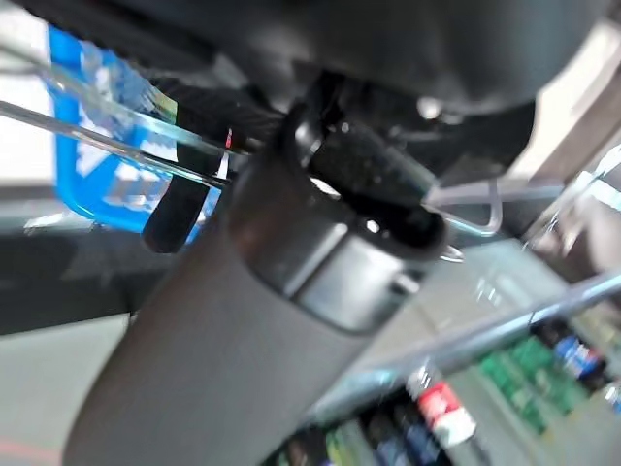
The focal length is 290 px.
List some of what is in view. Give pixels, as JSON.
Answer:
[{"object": "basket", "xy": [96, 184]}]

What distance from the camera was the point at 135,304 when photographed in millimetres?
718

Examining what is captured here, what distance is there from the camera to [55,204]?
19.63 inches
